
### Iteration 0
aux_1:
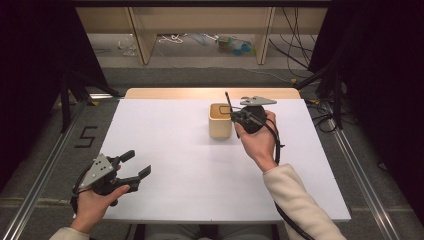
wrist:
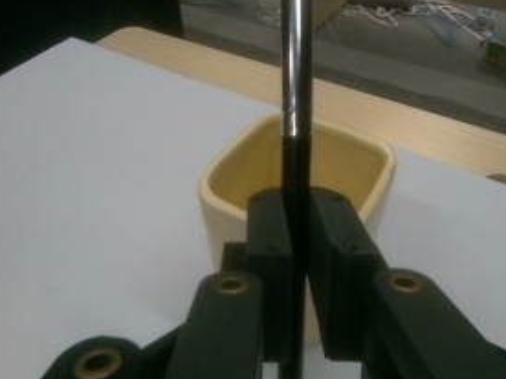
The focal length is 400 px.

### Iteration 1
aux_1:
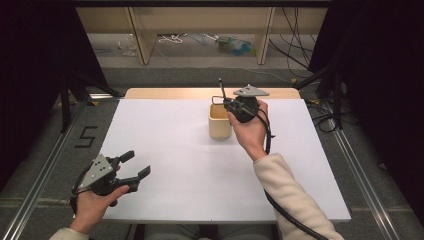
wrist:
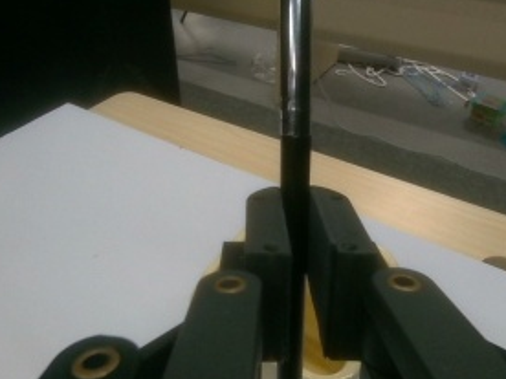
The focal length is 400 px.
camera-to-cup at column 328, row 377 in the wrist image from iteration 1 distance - 15 centimetres.
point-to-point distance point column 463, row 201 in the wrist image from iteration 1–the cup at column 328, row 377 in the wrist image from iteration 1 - 34 centimetres.
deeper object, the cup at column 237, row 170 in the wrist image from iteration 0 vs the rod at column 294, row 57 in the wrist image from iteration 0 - The cup.
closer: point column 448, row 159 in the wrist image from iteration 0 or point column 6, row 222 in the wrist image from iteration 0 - Point column 6, row 222 in the wrist image from iteration 0.
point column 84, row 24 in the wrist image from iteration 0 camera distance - 122 centimetres.
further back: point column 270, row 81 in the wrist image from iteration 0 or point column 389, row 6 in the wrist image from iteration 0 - Point column 389, row 6 in the wrist image from iteration 0.
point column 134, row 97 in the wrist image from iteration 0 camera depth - 45 centimetres.
